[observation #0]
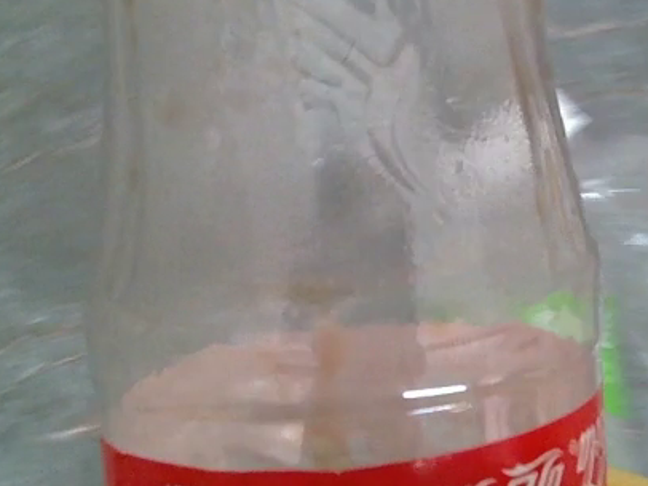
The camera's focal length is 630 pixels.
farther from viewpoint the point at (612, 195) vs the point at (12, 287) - The point at (612, 195).
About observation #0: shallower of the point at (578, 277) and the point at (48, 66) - The point at (48, 66).
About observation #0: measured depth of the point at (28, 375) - 20.8cm.
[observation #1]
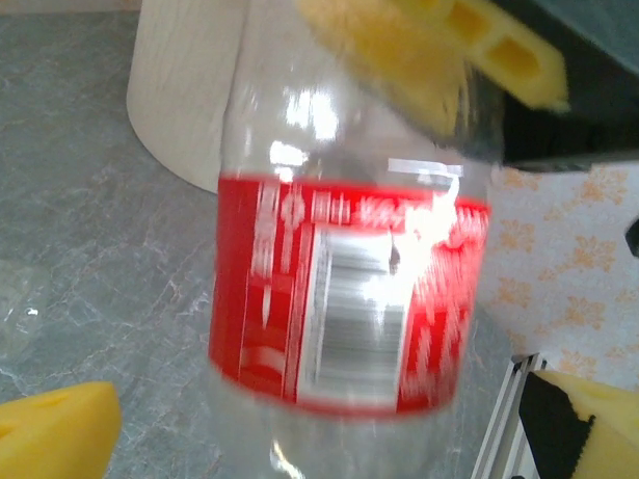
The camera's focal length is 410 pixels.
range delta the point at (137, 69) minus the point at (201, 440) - 6.9cm.
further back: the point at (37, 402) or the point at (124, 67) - The point at (124, 67).
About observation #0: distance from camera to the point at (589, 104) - 30.1cm.
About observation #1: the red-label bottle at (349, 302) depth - 8.1cm.
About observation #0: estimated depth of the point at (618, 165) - 29.6cm.
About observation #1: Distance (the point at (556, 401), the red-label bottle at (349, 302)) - 4.4cm.
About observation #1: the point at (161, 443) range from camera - 30.3cm.
